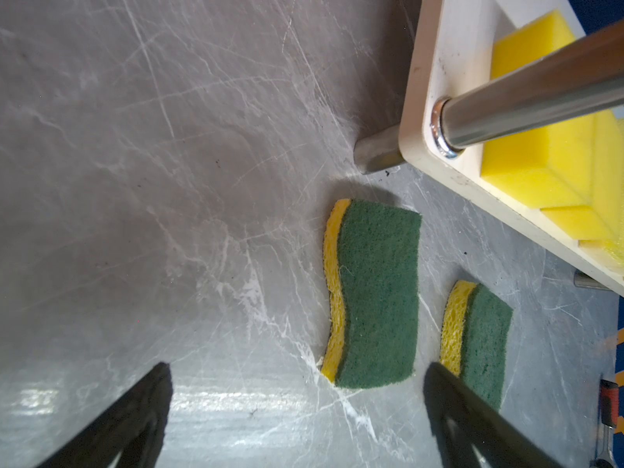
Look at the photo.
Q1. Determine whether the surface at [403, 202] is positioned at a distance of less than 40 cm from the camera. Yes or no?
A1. yes

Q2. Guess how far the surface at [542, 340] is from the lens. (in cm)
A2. approximately 36.9 cm

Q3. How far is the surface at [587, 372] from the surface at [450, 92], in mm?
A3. approximately 567 mm

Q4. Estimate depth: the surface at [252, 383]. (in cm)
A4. approximately 15.6 cm

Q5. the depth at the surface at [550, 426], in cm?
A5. approximately 38.1 cm

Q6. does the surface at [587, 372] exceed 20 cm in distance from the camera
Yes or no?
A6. yes

